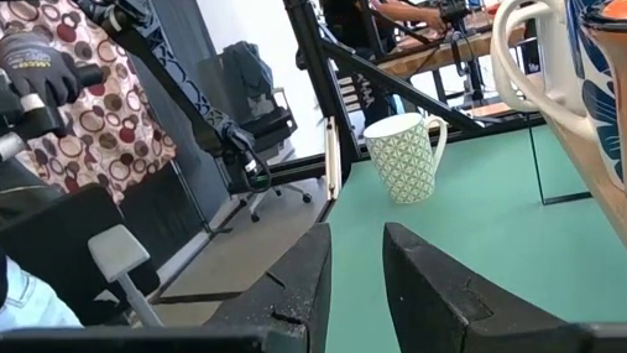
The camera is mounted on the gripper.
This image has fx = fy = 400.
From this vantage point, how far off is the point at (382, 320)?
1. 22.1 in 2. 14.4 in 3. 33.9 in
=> 2
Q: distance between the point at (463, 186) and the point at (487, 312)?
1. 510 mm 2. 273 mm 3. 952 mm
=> 1
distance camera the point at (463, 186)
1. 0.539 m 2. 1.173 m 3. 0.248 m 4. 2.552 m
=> 1
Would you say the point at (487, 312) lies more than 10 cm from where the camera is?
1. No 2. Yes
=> 1
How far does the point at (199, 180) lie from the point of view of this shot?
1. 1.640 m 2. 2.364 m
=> 2
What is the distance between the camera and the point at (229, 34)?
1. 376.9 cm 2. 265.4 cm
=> 2
